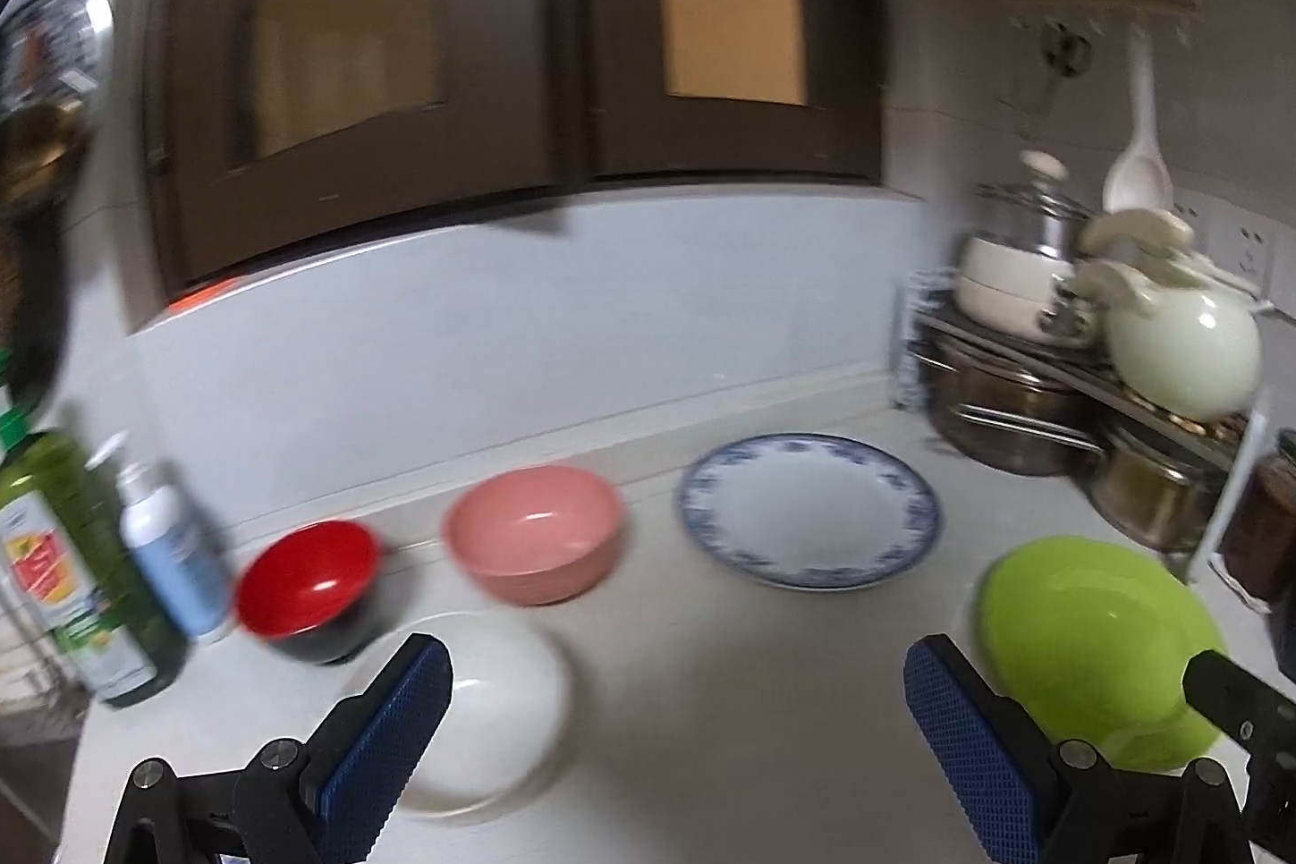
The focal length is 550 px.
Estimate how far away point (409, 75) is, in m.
0.28
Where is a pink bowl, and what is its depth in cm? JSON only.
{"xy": [537, 534], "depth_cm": 39.3}
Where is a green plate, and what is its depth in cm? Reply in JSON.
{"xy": [1094, 634], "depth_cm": 28.4}
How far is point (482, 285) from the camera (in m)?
0.36
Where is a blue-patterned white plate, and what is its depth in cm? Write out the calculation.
Position in the image: (820, 513)
Opposite edges: (678, 495), (940, 528)
Size in the image = sqrt((940 - 678)**2 + (528 - 495)**2) = 264 px
Real size ~ 20.5 cm
Depth = focal length * real size / size in the image = 550 * 20.5 / 264 = 42.7 cm
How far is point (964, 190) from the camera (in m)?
0.49
